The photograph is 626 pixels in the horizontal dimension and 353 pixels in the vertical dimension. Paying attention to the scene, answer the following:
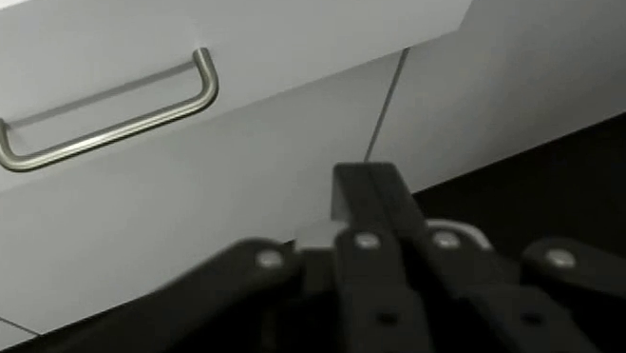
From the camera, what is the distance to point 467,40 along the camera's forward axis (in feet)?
1.814

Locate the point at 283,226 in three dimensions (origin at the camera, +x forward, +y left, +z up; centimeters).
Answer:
(87.4, 3.9, -6.2)

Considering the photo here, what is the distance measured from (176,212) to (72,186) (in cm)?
16.4

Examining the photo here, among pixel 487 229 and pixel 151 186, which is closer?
pixel 151 186

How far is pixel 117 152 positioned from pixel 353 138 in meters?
0.256

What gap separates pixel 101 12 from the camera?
0.267 m

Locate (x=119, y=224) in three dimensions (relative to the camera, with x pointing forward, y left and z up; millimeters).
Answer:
(617, 175, -43)

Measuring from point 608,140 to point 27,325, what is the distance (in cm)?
86.8

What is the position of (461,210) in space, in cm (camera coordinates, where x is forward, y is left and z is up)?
(105.2, -21.2, -4.8)

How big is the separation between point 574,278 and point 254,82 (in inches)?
10.64

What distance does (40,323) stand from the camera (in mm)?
840

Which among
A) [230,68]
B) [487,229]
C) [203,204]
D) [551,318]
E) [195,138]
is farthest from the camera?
[487,229]

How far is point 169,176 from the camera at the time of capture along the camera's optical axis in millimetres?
559

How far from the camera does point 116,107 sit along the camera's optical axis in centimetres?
33.9

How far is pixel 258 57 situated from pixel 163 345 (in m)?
0.266

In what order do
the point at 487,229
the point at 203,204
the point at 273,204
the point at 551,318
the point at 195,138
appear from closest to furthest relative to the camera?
the point at 551,318, the point at 195,138, the point at 203,204, the point at 273,204, the point at 487,229

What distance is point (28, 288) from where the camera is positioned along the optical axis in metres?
0.692

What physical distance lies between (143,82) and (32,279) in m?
0.415

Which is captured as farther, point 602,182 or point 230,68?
point 602,182

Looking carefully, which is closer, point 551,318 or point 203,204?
point 551,318

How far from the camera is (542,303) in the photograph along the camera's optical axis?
106 millimetres

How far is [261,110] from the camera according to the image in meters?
0.515

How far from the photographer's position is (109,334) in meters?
0.099
